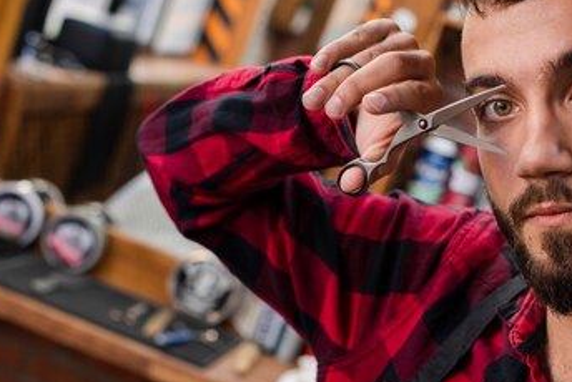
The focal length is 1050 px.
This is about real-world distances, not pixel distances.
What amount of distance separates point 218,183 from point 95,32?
7.25 ft

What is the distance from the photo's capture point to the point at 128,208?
9.74 ft

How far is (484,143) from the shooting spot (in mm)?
1244

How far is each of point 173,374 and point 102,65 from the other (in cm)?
159

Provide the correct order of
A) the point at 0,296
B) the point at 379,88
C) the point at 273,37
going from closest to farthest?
the point at 379,88, the point at 0,296, the point at 273,37

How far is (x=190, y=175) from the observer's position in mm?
1619

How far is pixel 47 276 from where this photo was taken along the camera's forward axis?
109 inches

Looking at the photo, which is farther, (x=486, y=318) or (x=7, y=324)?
(x=7, y=324)

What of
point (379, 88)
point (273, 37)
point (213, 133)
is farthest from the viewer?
point (273, 37)

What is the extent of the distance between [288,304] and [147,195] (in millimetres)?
1435

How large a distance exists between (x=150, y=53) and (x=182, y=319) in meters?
2.16

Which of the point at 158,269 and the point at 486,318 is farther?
the point at 158,269

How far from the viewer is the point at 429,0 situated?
281cm

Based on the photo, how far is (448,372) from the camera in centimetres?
137

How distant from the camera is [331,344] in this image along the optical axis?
1.52 meters

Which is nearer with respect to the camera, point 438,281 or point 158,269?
point 438,281

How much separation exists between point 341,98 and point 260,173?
0.84 feet

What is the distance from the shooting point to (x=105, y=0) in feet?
16.2

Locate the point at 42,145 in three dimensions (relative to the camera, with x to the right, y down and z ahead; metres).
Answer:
(-0.77, -0.14, 3.36)

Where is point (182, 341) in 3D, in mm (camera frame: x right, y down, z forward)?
(-256, 370, 2585)

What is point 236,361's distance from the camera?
256cm

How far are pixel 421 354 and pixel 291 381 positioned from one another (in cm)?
109

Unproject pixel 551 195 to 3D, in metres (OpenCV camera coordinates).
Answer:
(0.29, 0.00, 1.16)
